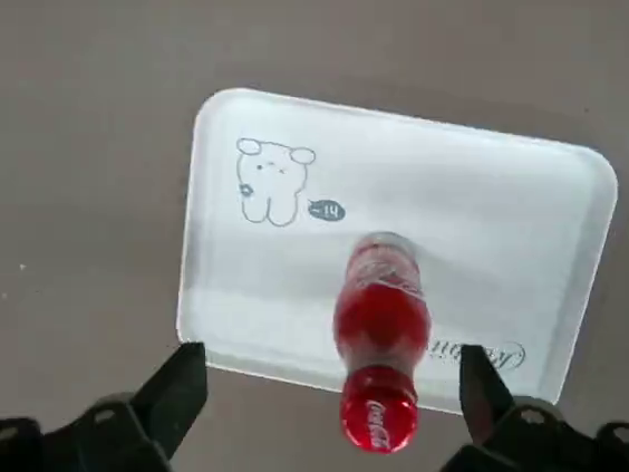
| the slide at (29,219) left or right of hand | Slide not found. |
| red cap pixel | (379,422) |
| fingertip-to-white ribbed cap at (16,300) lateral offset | White ribbed cap not visible. |
